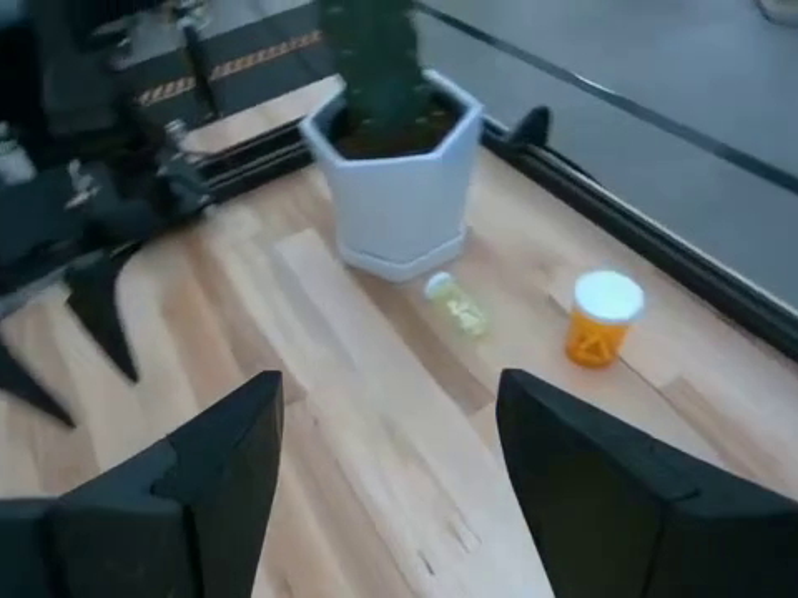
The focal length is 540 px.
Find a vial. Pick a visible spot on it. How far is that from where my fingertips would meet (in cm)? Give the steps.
Where the fingertips would meet: pixel (397, 394), depth ≈ 10.9 cm
Vial: pixel (458, 306), depth ≈ 47.3 cm
Forward = object depth - fingertip depth = 47.3 - 10.9 = 36.4 cm
Right of the fingertips ≈ 8.8 cm
Down from the fingertips ≈ -1.4 cm
Distance = sqrt(forward^2 + right^2 + down^2) = sqrt(36.4^2 + 8.8^2 + (-1.4)^2) = 37.5 cm
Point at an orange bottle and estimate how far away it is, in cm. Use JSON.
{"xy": [602, 319], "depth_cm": 37.0}
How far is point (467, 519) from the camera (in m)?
0.36
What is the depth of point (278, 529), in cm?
37.0
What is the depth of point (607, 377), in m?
0.41
